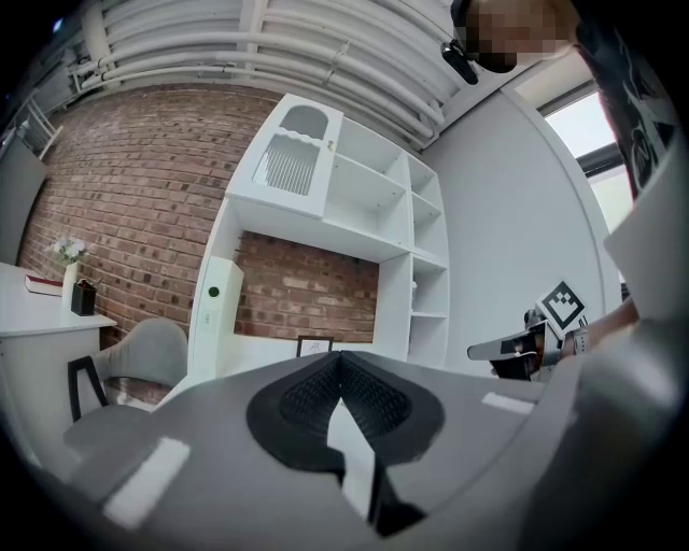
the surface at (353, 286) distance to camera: 34.3 inches.
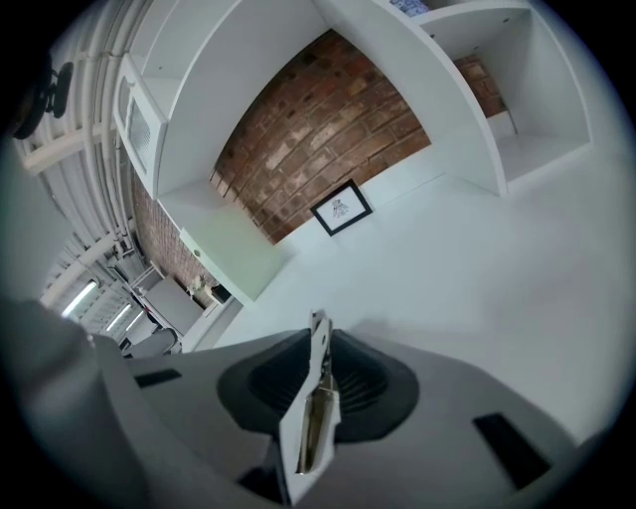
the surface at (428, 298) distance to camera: 4.7 inches.
